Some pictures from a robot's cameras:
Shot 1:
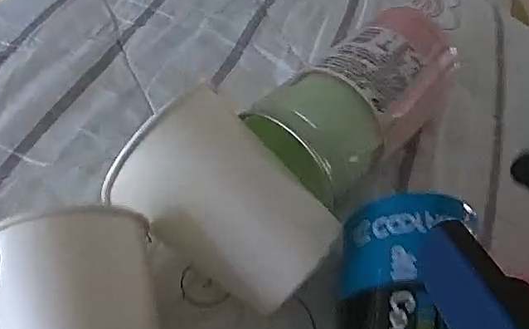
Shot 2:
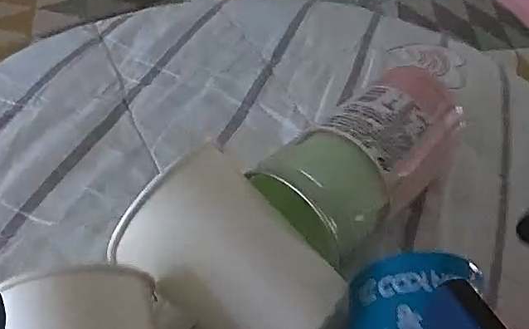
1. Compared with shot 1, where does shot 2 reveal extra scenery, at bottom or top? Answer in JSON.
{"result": "top"}
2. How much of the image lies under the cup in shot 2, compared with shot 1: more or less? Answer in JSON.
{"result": "less"}
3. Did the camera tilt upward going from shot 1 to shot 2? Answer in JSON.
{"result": "yes"}
